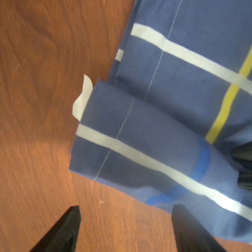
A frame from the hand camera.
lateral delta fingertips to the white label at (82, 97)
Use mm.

Roughly 44 mm left for the white label at (82, 97).

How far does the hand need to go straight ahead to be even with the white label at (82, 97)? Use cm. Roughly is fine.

Roughly 7 cm.

